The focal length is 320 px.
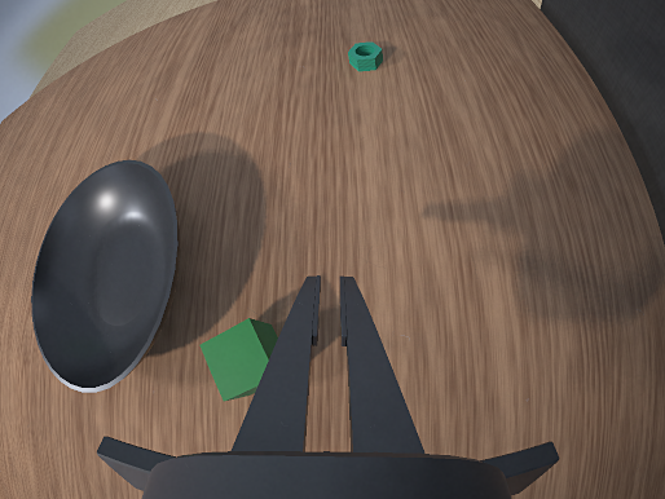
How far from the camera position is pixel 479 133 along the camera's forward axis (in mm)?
201

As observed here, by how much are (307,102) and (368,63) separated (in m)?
0.061

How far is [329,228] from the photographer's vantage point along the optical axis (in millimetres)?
197

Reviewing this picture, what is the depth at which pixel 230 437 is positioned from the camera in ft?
0.540

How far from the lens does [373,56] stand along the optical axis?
0.225 meters

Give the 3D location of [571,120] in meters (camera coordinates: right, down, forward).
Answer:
(0.195, -0.101, 0.191)

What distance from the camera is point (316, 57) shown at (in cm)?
25.5

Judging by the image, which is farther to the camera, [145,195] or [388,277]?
[145,195]

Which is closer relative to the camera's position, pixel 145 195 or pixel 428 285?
pixel 428 285

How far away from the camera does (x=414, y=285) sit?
17.7 cm

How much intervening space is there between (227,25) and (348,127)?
255 millimetres

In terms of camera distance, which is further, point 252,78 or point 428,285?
point 252,78

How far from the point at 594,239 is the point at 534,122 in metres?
0.100

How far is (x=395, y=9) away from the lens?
0.875 ft

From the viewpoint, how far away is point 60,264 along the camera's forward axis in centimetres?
20.6

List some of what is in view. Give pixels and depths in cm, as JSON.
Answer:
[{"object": "cube", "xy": [239, 357], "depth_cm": 14.8}, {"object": "bowl", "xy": [106, 276], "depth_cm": 21.4}, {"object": "nut", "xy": [365, 61], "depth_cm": 22.8}]

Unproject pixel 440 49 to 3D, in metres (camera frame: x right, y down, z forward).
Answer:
(0.099, -0.179, 0.235)

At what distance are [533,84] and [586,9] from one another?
234mm
